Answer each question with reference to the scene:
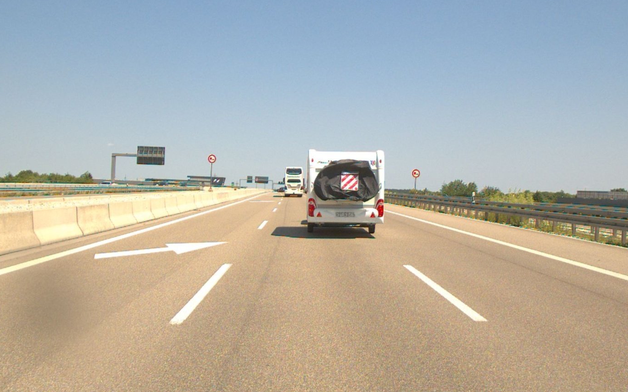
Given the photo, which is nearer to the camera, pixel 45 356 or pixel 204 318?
pixel 45 356

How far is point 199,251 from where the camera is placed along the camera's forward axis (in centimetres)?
1673

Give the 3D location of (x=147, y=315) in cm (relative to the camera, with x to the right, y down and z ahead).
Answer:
(-192, 132, 858)

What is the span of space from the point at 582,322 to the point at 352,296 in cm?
311

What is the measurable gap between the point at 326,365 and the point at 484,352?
1.58 metres

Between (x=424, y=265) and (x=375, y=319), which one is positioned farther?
(x=424, y=265)

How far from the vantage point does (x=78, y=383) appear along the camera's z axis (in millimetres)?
5634

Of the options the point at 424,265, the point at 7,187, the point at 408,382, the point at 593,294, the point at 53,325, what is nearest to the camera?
the point at 408,382

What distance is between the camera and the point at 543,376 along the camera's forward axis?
5.95 metres

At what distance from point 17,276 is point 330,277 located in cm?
505

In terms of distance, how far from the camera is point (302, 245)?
1886 cm

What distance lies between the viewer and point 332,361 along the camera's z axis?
257 inches

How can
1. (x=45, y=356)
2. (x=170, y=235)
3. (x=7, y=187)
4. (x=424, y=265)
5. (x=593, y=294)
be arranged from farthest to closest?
(x=7, y=187) > (x=170, y=235) > (x=424, y=265) > (x=593, y=294) > (x=45, y=356)

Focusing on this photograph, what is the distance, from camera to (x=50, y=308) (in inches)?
360

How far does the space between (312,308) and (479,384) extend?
372cm

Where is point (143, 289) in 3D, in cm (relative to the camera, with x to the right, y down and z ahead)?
(-246, 129, 1069)

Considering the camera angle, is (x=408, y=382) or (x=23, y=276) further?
(x=23, y=276)

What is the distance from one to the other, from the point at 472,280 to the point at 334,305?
3.67m

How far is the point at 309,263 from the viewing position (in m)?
14.7

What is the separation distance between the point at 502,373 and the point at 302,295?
14.6 ft

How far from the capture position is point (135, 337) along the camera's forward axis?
7430 millimetres

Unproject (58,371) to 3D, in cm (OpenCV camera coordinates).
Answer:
(-207, 136, 604)

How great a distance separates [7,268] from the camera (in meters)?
12.9
